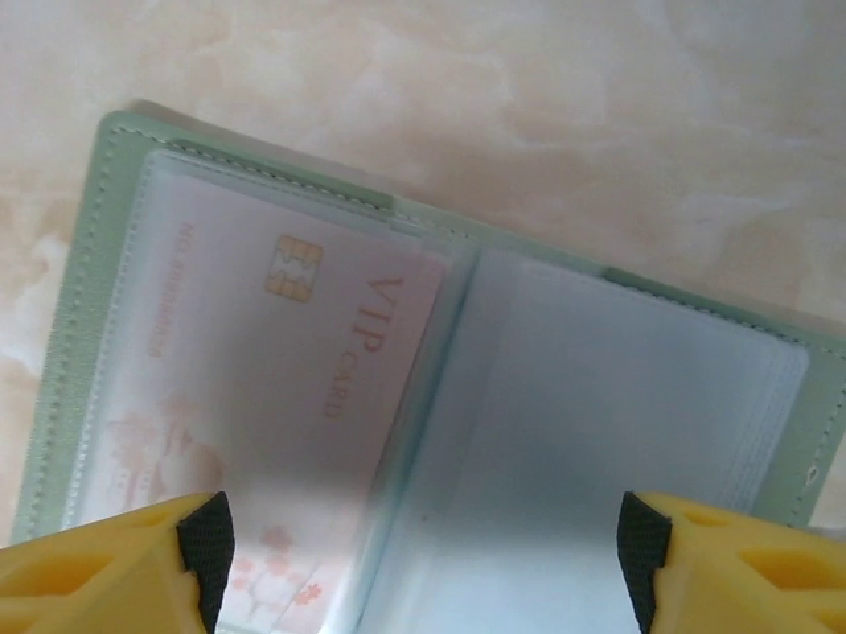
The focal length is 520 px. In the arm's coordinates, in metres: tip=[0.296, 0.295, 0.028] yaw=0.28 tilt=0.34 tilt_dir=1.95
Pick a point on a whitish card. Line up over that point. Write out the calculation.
Whitish card: at (265, 383)
Going straight down, the gripper lands at: (428, 489)
Offset right in the image ~ -0.032 m
Offset up in the image ~ 0.022 m
Image right, in the arm's axes = (cos(yaw), sin(yaw)) = (cos(0.28), sin(0.28)) = (0.961, 0.276)
Image up, in the arm's axes = (-sin(yaw), cos(yaw)) = (-0.276, 0.961)
Move = offset right * image right + offset up * image up = -0.032 * (0.961, 0.276) + 0.022 * (-0.276, 0.961) = (-0.037, 0.012) m
Goal = tip + move = (0.296, 0.295) + (-0.037, 0.012) = (0.259, 0.307) m
Distance to move = sqrt((-0.037)**2 + 0.012**2) = 0.039 m
Lined up before moving (within 0.02 m)? 0.039 >= 0.02, so no
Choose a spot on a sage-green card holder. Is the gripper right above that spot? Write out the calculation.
Sage-green card holder: at (79, 344)
Going straight down, the gripper lands at: (428, 489)
Offset right in the image ~ -0.070 m
Offset up in the image ~ 0.031 m
Image right, in the arm's axes = (cos(yaw), sin(yaw)) = (cos(0.28), sin(0.28)) = (0.961, 0.276)
Image up, in the arm's axes = (-sin(yaw), cos(yaw)) = (-0.276, 0.961)
Move = offset right * image right + offset up * image up = -0.070 * (0.961, 0.276) + 0.031 * (-0.276, 0.961) = (-0.076, 0.010) m
Goal = tip + move = (0.296, 0.295) + (-0.076, 0.010) = (0.220, 0.305) m
Distance to move = sqrt((-0.076)**2 + 0.010**2) = 0.077 m
Lined up (within 0.02 m)? 0.077 >= 0.02, so no
